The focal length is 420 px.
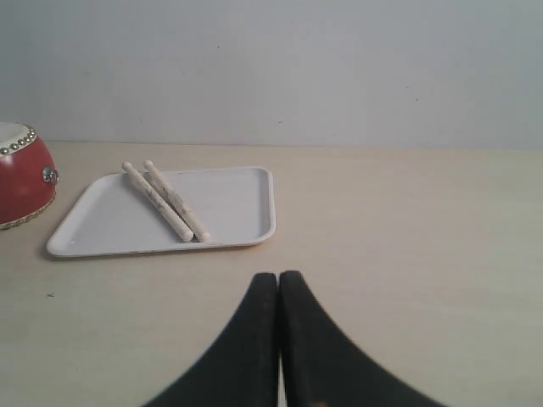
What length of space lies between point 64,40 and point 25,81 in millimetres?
123

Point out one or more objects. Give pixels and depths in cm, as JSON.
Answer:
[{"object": "tray", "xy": [230, 204], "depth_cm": 55.4}]

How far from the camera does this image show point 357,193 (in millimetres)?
575

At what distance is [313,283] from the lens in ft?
1.37

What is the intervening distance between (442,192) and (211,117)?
0.38 m

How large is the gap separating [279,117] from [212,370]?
63.6cm

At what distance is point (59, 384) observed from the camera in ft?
1.08

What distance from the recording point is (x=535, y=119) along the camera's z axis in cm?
61.7

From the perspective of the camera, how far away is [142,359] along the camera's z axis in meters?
0.35

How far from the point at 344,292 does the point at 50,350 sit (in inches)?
10.47

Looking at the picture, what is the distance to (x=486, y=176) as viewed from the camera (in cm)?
60.5

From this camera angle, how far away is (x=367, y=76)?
24.72 inches

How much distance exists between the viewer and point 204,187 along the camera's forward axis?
0.60 meters

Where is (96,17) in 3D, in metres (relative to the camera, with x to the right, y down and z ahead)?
(-0.272, -0.266, 0.661)

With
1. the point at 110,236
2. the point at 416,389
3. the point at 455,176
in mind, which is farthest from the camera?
the point at 455,176

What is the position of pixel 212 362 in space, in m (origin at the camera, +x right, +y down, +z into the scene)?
(-0.010, 0.030, 0.073)

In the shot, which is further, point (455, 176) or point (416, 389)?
point (455, 176)

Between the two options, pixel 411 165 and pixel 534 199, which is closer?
pixel 534 199
